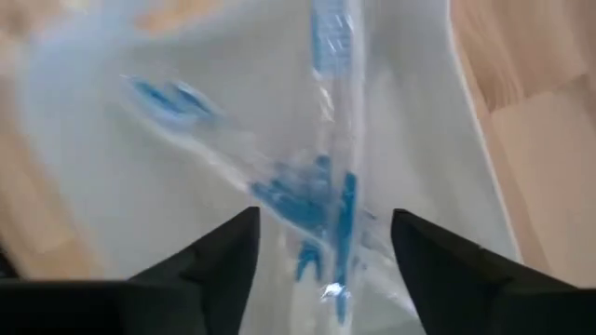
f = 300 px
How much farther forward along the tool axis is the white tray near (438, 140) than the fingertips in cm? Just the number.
5.4
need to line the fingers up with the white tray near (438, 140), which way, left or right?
right
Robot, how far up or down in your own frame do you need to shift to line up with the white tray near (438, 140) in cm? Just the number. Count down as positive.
-1.6
